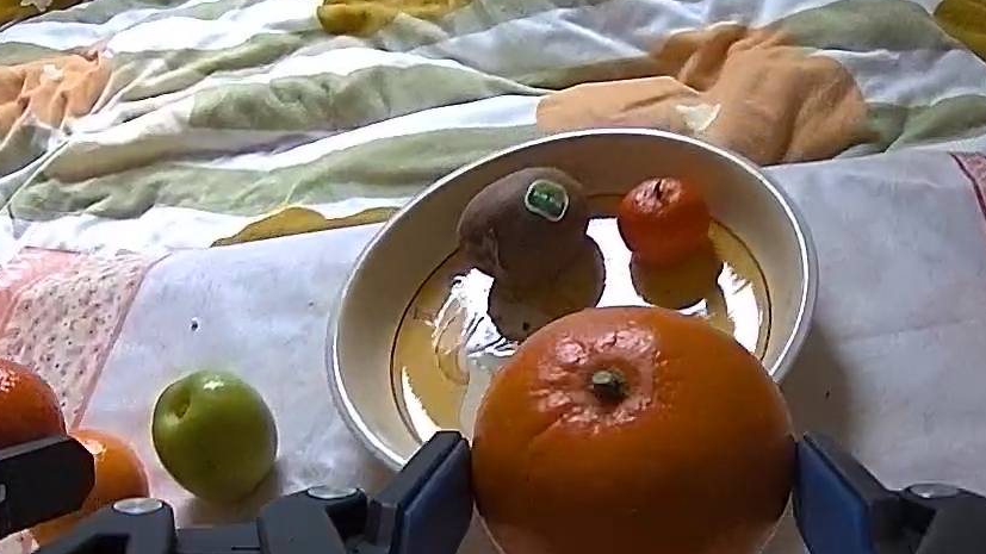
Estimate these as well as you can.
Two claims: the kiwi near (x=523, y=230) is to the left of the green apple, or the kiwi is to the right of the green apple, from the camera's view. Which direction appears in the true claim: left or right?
right

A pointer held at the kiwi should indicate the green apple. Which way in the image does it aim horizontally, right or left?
left

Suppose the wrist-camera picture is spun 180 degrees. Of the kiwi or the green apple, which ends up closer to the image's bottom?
the kiwi

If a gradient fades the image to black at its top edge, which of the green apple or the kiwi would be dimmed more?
the kiwi

